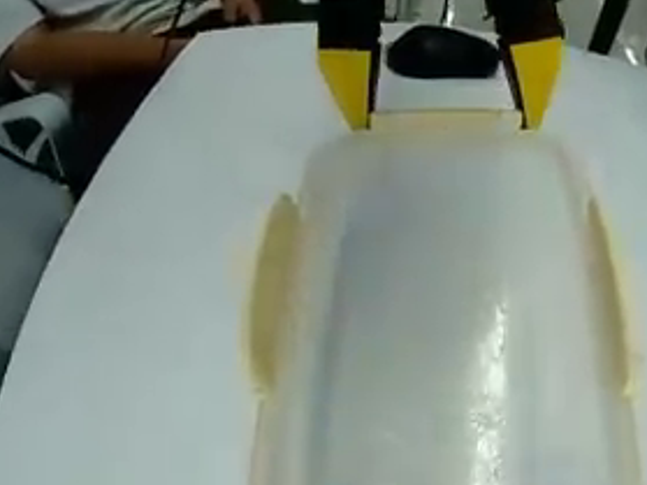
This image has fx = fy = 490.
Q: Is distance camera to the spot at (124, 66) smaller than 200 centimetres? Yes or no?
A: yes
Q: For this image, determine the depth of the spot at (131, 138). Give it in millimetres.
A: It's about 414 millimetres away.
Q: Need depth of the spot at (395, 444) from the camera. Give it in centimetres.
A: About 18 centimetres.
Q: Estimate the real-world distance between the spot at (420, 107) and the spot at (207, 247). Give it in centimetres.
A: That's roughly 20 centimetres.
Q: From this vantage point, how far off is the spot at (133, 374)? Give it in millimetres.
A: Somewhere near 266 millimetres.
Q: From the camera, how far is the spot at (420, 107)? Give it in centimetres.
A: I'd say 39 centimetres.
